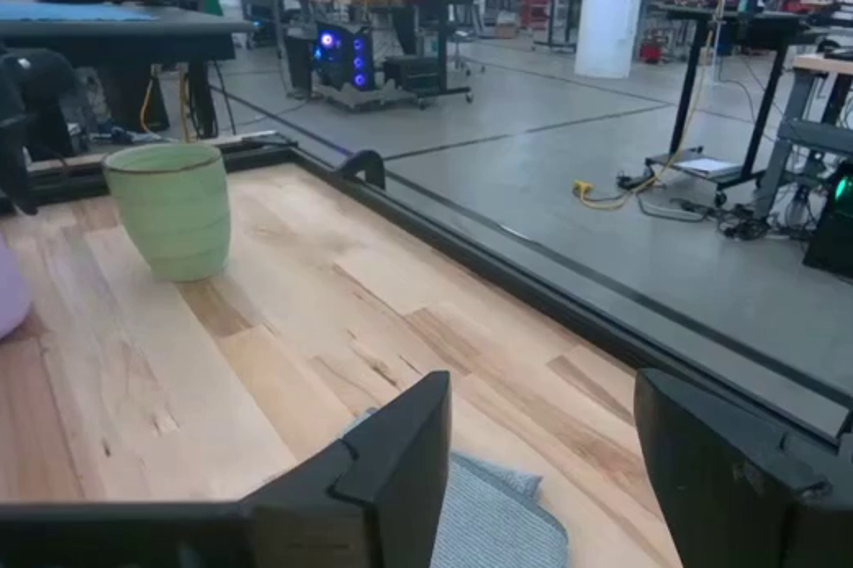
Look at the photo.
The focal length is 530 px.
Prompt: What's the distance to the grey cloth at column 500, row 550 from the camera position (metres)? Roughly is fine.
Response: 0.25 metres

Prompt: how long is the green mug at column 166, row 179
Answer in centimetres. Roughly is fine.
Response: 12 centimetres

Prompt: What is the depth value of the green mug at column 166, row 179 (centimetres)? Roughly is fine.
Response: 41 centimetres

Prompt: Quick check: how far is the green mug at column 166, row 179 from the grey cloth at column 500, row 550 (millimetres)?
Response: 372 millimetres

